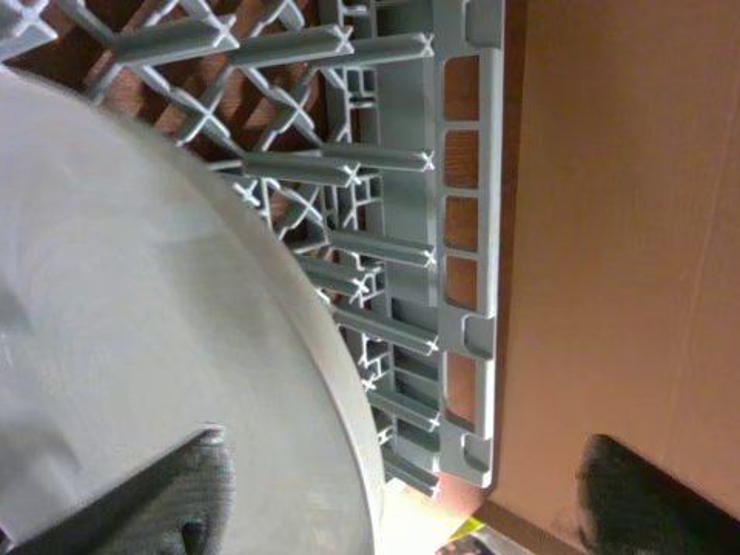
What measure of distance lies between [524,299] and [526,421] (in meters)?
0.148

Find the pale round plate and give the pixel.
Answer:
(99, 309)

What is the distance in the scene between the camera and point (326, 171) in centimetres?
27.0

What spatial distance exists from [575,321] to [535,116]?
0.686 feet

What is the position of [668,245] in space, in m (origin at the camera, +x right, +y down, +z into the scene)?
(0.261, -0.028, 0.419)

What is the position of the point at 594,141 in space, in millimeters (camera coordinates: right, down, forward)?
(206, -125, 443)

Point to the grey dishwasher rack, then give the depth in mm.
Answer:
[472, 232], 314 mm

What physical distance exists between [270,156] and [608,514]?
235 mm

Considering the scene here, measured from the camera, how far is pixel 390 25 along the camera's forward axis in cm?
30.1

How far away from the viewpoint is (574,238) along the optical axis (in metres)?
0.478

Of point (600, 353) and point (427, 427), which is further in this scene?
point (600, 353)

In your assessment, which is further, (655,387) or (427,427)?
(655,387)

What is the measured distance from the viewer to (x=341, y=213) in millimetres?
327

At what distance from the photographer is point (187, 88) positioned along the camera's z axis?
240 mm

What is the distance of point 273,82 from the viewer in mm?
271

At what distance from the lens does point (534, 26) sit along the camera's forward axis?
0.456 m

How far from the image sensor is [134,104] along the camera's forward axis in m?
0.227

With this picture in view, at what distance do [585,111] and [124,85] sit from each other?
0.381 metres

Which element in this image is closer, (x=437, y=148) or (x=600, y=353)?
(x=437, y=148)
